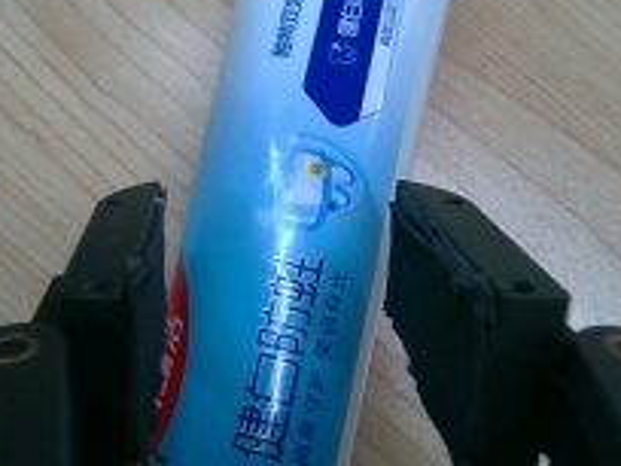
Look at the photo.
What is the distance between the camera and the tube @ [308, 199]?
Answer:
11.3cm
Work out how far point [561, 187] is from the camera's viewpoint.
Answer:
14.8cm
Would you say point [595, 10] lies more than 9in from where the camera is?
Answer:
No
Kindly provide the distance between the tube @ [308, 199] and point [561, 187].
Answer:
6.4cm
